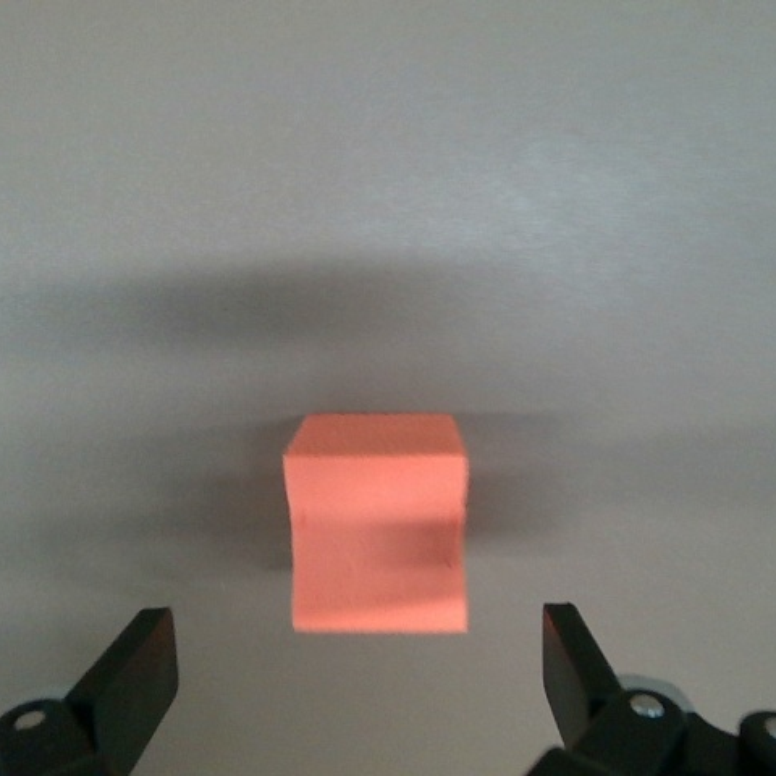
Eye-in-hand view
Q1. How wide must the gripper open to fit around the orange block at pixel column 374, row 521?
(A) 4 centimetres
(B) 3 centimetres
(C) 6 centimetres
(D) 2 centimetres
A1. C

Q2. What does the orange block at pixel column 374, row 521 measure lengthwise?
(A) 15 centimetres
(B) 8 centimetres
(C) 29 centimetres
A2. B

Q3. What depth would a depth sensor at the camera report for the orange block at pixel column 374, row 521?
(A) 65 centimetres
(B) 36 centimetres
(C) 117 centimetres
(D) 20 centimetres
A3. D

